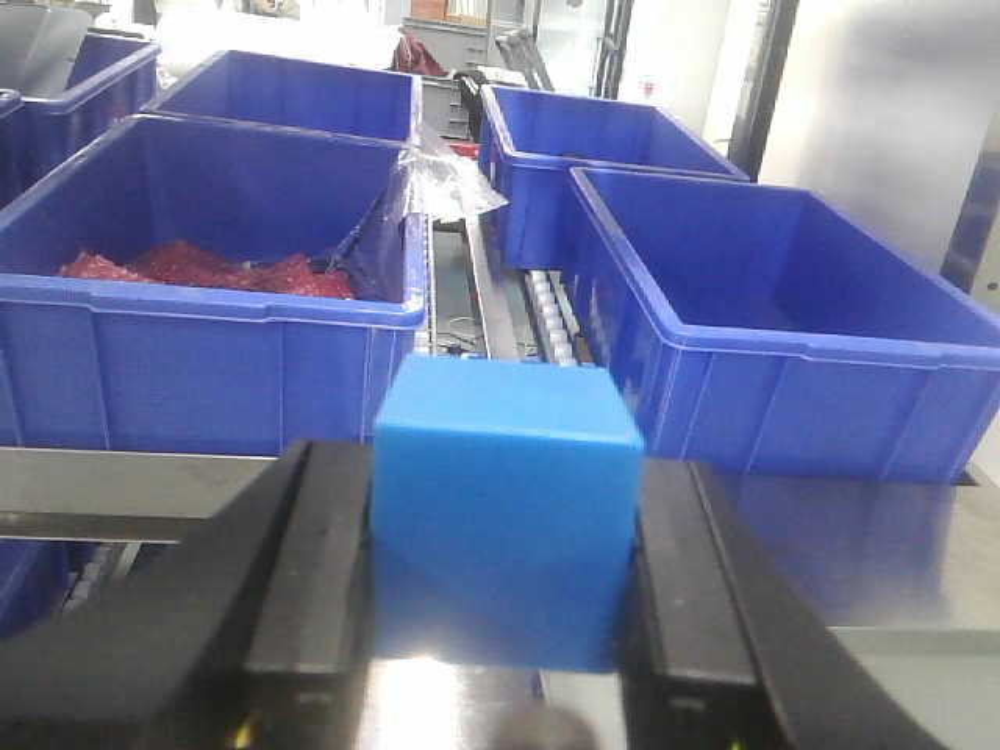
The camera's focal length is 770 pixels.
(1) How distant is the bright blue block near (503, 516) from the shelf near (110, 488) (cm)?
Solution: About 60.4 cm, straight-line.
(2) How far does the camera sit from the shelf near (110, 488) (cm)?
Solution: Close to 61.4 cm.
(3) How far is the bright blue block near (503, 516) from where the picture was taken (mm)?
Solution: About 96 mm from the camera.
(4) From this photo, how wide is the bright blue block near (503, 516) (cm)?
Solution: Close to 3.2 cm.
